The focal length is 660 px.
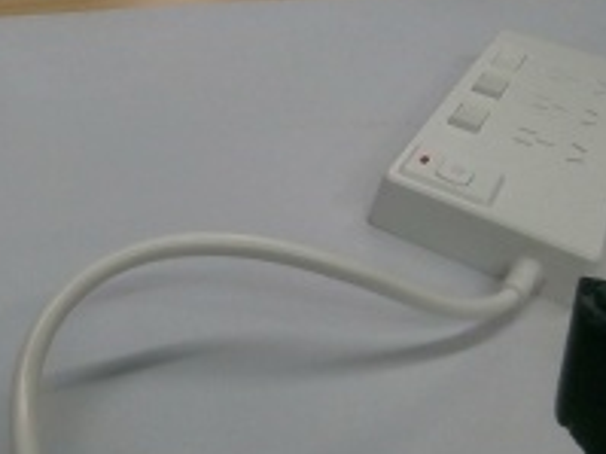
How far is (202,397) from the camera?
202mm

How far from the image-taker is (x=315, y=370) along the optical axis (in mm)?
221

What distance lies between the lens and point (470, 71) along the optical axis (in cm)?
37.9

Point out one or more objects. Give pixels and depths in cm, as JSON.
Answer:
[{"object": "strip", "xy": [519, 141], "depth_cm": 32.3}]

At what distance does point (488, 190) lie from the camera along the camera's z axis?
283 mm

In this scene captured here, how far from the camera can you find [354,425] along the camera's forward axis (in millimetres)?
206

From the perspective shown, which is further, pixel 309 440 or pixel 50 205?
pixel 50 205

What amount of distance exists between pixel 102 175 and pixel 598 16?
0.45 metres

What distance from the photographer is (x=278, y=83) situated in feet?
1.26

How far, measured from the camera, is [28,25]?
0.39 meters

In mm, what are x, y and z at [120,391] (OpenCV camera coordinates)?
(-57, 51, 197)

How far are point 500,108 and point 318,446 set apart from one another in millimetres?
214

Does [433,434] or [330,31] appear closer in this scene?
[433,434]

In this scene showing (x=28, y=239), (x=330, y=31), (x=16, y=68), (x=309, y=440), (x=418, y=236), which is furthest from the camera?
(x=330, y=31)

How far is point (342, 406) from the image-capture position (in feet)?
0.69

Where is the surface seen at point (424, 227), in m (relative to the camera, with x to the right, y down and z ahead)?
(0.048, 0.000, 0.281)

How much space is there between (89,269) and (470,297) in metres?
0.15

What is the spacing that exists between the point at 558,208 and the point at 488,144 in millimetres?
47
